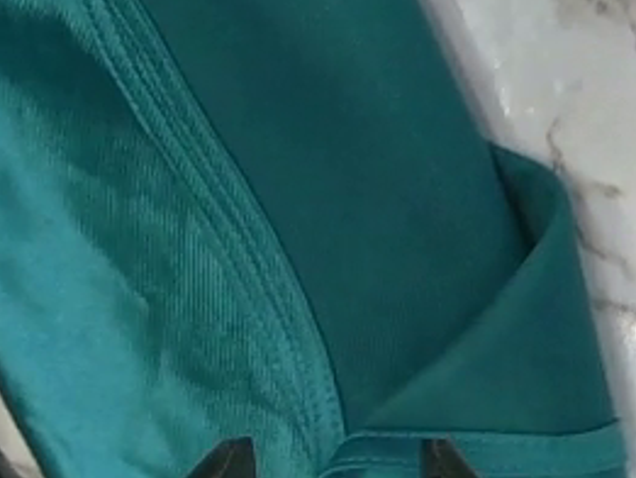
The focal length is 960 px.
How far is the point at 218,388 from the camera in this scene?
0.827 ft

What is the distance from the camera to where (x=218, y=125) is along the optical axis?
22.2cm

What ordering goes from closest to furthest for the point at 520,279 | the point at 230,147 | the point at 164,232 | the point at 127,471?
the point at 520,279 < the point at 230,147 < the point at 164,232 < the point at 127,471

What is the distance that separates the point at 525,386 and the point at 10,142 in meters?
0.148

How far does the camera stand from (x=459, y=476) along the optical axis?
0.397ft

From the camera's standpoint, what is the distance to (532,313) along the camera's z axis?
0.194 m

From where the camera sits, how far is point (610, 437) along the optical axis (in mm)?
198

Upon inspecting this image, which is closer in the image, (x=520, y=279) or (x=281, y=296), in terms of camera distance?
(x=520, y=279)

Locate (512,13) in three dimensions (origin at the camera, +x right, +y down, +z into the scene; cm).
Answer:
(4.0, -4.6, 20.0)

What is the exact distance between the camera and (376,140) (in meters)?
0.210

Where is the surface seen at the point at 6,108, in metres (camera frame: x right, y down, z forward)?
(-0.080, -0.033, 0.254)

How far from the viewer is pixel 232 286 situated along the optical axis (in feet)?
0.790

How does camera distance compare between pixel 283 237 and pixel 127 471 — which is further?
pixel 127 471

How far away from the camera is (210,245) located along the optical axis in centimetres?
24.0

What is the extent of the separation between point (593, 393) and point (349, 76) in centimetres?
8.5

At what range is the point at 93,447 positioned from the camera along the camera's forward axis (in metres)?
0.272

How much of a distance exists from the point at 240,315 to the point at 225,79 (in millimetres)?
60

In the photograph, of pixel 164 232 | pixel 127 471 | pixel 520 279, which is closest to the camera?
pixel 520 279

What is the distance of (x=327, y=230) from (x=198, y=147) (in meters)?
0.036

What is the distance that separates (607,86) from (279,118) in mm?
71

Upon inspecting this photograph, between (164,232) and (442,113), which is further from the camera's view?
(164,232)

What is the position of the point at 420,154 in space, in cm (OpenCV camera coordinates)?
(2.2, -1.8, 20.7)
